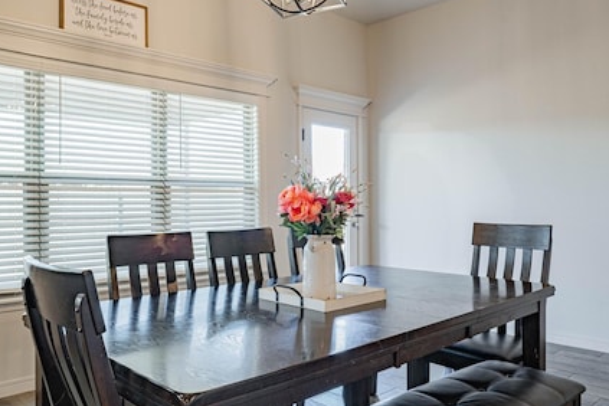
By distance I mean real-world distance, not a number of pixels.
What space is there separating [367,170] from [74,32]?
323cm

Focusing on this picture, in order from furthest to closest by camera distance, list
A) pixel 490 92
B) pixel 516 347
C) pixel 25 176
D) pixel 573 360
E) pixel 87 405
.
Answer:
pixel 490 92, pixel 573 360, pixel 25 176, pixel 516 347, pixel 87 405

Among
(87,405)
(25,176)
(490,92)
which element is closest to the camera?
(87,405)

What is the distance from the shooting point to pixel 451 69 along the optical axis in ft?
16.1

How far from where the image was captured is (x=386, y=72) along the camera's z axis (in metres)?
5.37

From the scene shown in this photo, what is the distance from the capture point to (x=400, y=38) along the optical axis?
5242 mm

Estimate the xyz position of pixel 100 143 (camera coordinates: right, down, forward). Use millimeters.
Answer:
(-1379, -402, 3379)

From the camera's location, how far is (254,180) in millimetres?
4382

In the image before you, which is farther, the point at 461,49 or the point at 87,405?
the point at 461,49

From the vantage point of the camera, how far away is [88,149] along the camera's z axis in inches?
131

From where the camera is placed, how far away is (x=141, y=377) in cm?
120

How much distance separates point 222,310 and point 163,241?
2.16 ft

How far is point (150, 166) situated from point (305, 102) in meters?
1.73

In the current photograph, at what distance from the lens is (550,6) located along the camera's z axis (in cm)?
430

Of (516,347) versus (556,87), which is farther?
(556,87)

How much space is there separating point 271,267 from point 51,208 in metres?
1.52

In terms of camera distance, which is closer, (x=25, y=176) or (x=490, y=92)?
(x=25, y=176)

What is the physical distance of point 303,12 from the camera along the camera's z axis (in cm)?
230

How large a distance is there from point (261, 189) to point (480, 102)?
82.6 inches

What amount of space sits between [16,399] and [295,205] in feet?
7.38

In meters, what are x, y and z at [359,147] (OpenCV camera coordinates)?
(0.55, -0.57, 5.40)

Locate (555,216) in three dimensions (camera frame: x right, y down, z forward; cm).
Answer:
(199, 11, 428)

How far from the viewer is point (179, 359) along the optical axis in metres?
1.33
